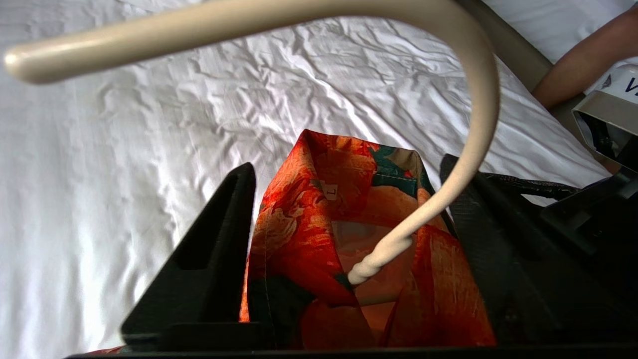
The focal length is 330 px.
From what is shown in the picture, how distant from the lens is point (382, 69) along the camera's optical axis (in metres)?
0.735

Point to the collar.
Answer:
(308, 234)

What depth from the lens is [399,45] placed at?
0.791 meters

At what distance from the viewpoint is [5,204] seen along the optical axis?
0.483 metres

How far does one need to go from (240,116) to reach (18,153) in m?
0.370

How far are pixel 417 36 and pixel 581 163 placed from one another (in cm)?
46.5

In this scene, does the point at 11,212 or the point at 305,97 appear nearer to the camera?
the point at 11,212

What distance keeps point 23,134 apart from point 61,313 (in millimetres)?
336

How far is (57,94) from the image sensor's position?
607 mm

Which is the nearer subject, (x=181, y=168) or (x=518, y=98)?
(x=181, y=168)

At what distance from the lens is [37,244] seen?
458 millimetres

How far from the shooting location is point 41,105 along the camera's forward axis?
58.9 cm

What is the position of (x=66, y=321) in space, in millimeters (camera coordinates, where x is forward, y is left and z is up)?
(412, 328, -180)

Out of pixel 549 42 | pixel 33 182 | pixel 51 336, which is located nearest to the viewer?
pixel 51 336

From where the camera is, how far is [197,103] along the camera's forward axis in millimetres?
635

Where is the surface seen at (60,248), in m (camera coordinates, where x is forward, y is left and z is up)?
(0.460, 0.375, -0.094)

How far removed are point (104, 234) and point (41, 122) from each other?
27.0 centimetres

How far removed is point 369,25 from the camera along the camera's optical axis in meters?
0.823
